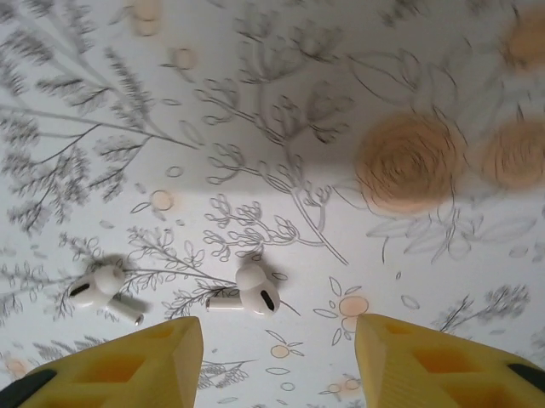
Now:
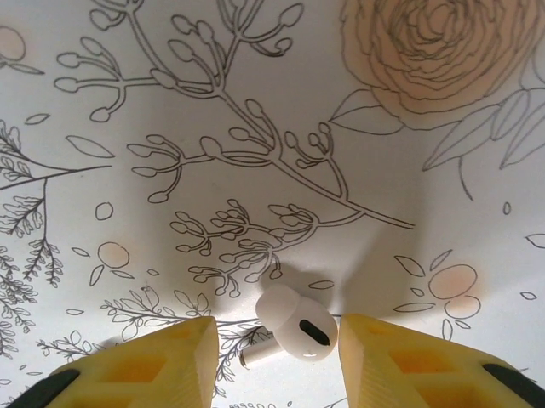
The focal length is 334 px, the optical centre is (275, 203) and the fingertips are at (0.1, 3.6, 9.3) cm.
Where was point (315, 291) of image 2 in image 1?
[274, 278]
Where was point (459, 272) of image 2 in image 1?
[359, 302]
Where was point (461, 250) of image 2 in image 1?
[366, 289]
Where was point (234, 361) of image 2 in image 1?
[196, 304]
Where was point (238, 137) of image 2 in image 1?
[281, 171]
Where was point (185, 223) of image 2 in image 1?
[220, 203]
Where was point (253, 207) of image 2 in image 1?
[266, 212]
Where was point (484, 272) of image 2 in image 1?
[372, 307]
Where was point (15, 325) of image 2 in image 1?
[54, 215]
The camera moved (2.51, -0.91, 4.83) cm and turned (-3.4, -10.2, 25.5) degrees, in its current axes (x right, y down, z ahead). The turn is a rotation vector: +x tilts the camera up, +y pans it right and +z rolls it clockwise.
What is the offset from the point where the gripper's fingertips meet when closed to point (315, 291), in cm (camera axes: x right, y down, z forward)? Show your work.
In image 1: (274, 278)
Lens distortion: small
With the camera's turn undone = (274, 278) rotated by (3.4, 10.2, -25.5) degrees = (361, 239)
Parallax in y = 239 - 291 = -52 px
Pixels from centre = 239 - 203 = 36 px
Depth = (focal length * move down - pixels from centre * move ahead) / parallax = (334 * (-0.91) - 36 * 4.83) / (-52) = (-303.94 - 173.88) / (-52) = -477.82 / (-52) = 9.2 cm
Right of the camera = (x - centre x) * depth / focal length = (315 - 275) * 9.2 / 334 = 1.1 cm
Down from the camera = (y - centre y) * depth / focal length = (291 - 203) * 9.2 / 334 = 2.4 cm
From the fingertips = (right, down, depth) - fingertips = (1.1, 2.4, 9.2) - (0.1, 3.6, 9.3) = (1.0, -1.2, -0.1) cm
Between the fingers? maybe
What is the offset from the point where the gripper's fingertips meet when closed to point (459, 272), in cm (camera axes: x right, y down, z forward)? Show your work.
In image 1: (359, 302)
Lens distortion: small
With the camera's turn undone = (359, 302) rotated by (3.4, 10.2, -25.5) degrees = (456, 226)
Parallax in y = 226 - 272 = -46 px
Pixels from centre = 226 - 203 = 23 px
Depth = (focal length * move down - pixels from centre * move ahead) / parallax = (334 * (-0.91) - 23 * 4.83) / (-46) = (-303.94 - 111.09) / (-46) = -415.03 / (-46) = 9.0 cm
Right of the camera = (x - centre x) * depth / focal length = (459 - 275) * 9.0 / 334 = 5.0 cm
Down from the camera = (y - centre y) * depth / focal length = (272 - 203) * 9.0 / 334 = 1.9 cm
From the fingertips = (right, down, depth) - fingertips = (5.0, 1.9, 9.0) - (0.1, 3.6, 9.3) = (4.9, -1.7, -0.3) cm
Between the fingers? maybe
